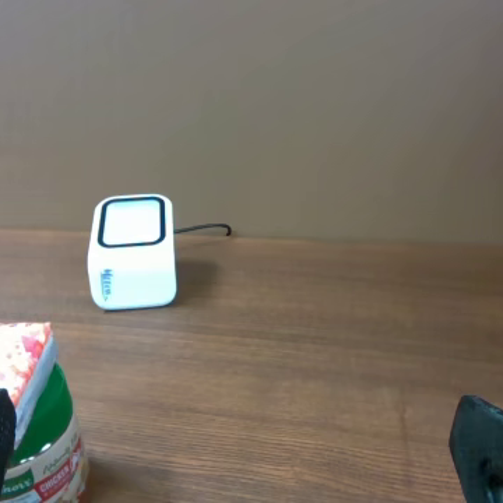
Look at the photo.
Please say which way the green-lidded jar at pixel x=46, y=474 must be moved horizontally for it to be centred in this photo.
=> right
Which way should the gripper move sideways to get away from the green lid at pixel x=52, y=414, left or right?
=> right
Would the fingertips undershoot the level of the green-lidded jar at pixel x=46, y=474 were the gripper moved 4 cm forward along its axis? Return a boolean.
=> True
